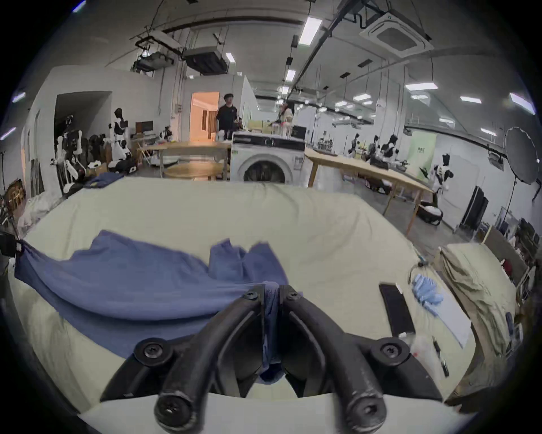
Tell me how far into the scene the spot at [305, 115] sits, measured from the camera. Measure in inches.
Around 256 in

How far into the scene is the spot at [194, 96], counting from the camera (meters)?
Around 4.64 m

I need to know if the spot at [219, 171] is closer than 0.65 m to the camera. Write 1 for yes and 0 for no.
0

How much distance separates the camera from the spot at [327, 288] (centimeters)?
Around 33 cm

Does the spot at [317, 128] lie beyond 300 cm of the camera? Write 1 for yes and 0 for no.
1

